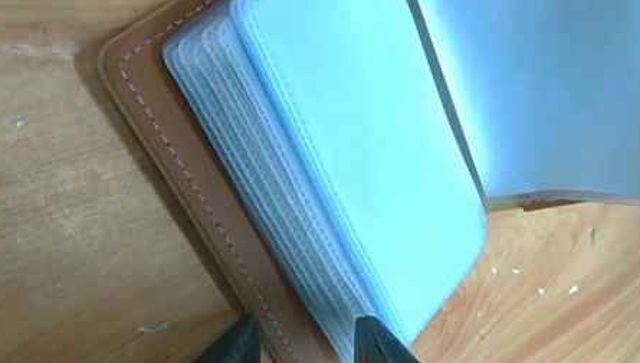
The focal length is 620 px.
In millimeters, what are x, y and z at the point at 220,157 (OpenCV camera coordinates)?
(-21, -5, 134)

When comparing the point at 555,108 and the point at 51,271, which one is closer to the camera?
the point at 51,271

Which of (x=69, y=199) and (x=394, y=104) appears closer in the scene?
(x=69, y=199)

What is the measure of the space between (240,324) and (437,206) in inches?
2.40

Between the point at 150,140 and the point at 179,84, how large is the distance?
0.013 metres

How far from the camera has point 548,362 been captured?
0.815 feet

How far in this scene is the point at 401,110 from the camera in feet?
0.503

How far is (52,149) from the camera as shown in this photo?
0.118m

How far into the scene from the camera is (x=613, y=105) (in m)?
0.154

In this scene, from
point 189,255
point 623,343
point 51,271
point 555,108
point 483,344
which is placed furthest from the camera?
point 623,343

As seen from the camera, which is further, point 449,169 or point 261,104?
point 449,169

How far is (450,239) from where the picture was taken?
0.545 feet

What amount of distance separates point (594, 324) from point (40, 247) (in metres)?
0.241

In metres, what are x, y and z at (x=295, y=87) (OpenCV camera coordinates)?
(-0.005, -0.019, 0.130)

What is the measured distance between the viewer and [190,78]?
0.408ft

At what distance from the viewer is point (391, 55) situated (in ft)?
0.498

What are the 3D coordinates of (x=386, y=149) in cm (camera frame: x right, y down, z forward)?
(1.6, -0.7, 14.9)

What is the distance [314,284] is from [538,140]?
0.071 m

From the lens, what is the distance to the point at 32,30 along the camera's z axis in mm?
116

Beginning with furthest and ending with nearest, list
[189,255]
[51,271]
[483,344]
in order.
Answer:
[483,344], [189,255], [51,271]

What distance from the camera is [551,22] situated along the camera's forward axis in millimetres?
152

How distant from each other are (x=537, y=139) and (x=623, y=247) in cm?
15.3

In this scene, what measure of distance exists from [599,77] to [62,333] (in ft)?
0.439
